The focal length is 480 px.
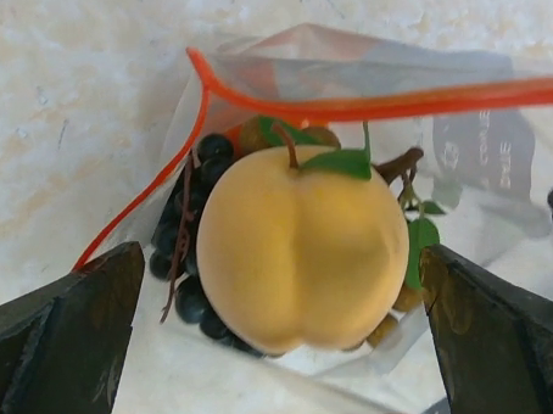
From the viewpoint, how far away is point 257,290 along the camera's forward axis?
0.178 m

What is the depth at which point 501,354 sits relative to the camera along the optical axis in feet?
0.310

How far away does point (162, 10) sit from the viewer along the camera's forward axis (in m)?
0.317

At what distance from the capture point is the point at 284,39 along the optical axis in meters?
0.353

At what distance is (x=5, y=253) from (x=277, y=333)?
0.181 metres

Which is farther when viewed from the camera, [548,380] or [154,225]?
[154,225]

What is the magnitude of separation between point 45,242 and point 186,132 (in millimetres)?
111

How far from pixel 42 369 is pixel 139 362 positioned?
0.729 feet

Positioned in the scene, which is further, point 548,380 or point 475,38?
point 475,38

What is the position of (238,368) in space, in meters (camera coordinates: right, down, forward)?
(-0.026, 0.109, 0.324)

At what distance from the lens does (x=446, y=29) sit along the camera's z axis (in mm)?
420

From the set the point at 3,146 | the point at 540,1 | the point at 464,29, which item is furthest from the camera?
the point at 540,1

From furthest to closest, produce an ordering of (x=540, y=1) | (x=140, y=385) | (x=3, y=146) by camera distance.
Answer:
1. (x=540, y=1)
2. (x=140, y=385)
3. (x=3, y=146)

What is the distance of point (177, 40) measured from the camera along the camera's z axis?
32.0cm

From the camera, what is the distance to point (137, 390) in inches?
11.66

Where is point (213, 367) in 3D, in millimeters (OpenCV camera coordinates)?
(-41, 106, 317)

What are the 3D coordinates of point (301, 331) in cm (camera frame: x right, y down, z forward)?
(0.9, 4.7, 18.2)

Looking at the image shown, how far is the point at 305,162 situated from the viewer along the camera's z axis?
19.4 centimetres

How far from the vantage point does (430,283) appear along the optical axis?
0.139m

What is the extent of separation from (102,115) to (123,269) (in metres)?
0.192

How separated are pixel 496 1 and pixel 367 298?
1.318 feet

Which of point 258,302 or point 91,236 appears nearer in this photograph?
point 258,302

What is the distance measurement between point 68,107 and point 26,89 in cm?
2.5
